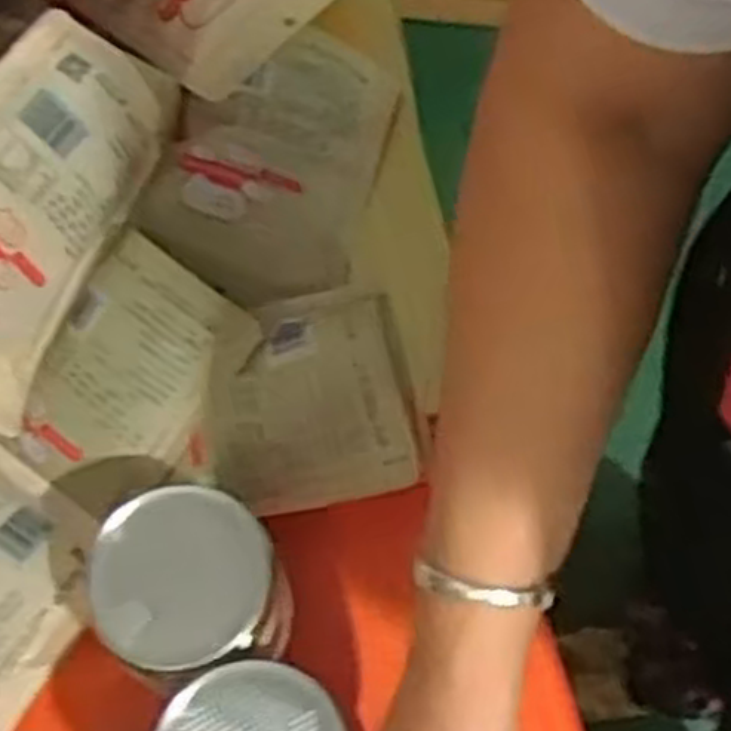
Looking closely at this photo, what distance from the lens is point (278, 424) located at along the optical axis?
0.57 metres

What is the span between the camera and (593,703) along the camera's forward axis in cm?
125.5

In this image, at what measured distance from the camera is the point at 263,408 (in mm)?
576

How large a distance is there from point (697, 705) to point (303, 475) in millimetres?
786

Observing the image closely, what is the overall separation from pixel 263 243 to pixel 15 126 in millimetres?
160

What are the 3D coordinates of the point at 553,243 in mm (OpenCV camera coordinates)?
(63, -41, 383)

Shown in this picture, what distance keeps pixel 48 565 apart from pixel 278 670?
12.8cm

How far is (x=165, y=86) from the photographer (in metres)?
0.67

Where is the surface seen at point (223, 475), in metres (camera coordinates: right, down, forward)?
(-0.071, 0.054, 0.577)

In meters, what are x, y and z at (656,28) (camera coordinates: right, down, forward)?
(0.081, -0.094, 0.317)

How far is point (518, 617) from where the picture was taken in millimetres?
417

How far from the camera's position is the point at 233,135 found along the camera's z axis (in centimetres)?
65.1

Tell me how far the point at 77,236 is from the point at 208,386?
4.04 inches

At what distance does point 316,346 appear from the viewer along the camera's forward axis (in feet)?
1.93

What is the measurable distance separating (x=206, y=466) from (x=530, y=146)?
27.6 centimetres

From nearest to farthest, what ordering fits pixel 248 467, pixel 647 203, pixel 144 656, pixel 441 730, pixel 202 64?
pixel 647 203
pixel 441 730
pixel 144 656
pixel 248 467
pixel 202 64

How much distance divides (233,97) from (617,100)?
0.34 metres

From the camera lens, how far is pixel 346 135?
68.7 centimetres

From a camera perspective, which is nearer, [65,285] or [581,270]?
[581,270]

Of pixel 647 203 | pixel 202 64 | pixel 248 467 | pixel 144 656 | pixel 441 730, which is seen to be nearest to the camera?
pixel 647 203

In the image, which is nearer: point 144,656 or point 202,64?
point 144,656

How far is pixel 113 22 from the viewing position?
0.68 metres
